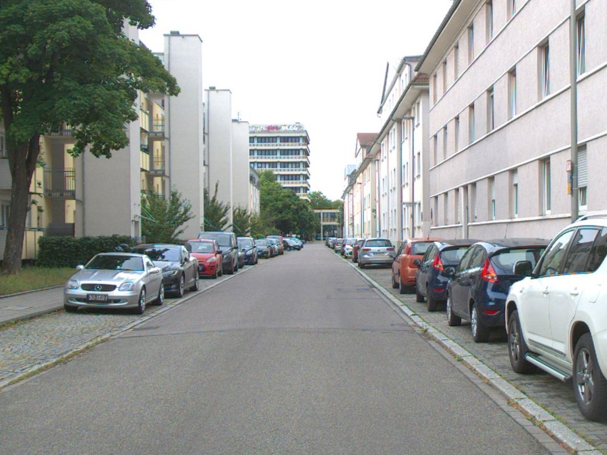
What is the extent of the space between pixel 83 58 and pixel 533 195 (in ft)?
54.8

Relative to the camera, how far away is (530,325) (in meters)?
9.05

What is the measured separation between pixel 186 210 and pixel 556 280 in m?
50.4

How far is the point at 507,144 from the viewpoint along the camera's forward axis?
27306 millimetres

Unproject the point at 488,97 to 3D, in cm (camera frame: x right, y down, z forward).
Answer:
(665, -448, 3034)

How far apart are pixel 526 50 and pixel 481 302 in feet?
47.0

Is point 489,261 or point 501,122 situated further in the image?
point 501,122

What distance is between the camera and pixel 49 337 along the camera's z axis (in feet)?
48.1

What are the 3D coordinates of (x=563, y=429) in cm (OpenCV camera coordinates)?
(208, 155, 666)

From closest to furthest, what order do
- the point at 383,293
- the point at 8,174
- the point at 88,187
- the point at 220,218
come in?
1. the point at 383,293
2. the point at 8,174
3. the point at 88,187
4. the point at 220,218

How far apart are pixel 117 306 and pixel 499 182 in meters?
14.4

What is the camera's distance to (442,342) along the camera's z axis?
41.9 ft

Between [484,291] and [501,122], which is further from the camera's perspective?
[501,122]

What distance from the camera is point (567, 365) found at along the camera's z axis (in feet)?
26.8

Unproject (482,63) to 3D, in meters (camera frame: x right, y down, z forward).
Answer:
(6.65, -5.84, 31.35)

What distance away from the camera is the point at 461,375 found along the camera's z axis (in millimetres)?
9627

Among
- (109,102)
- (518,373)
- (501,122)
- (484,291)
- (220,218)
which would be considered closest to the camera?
(518,373)

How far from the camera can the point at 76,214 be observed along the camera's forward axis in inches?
1866

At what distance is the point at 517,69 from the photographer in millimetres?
25614

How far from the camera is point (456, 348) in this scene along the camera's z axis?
38.5 ft

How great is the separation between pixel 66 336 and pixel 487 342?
7270mm

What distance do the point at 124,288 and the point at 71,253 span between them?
18.2 metres

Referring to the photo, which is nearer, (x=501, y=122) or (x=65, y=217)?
(x=501, y=122)
